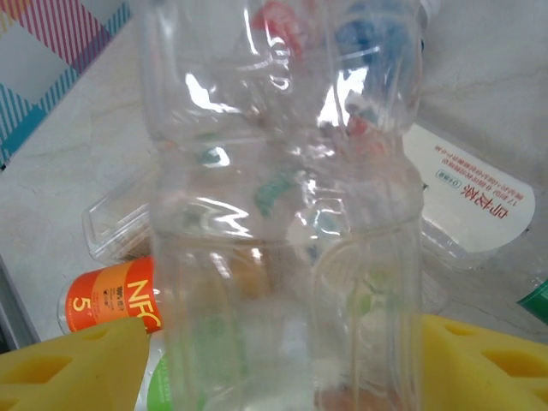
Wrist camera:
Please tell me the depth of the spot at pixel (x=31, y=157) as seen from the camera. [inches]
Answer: approx. 18.3in
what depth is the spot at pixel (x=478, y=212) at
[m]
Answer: approx. 0.160m
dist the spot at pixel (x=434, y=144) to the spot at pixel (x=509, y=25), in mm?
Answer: approx. 166mm
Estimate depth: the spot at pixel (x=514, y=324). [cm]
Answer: approx. 18.9cm
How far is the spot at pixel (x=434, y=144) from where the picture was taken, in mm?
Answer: approx. 179mm
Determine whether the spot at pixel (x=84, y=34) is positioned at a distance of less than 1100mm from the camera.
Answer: yes
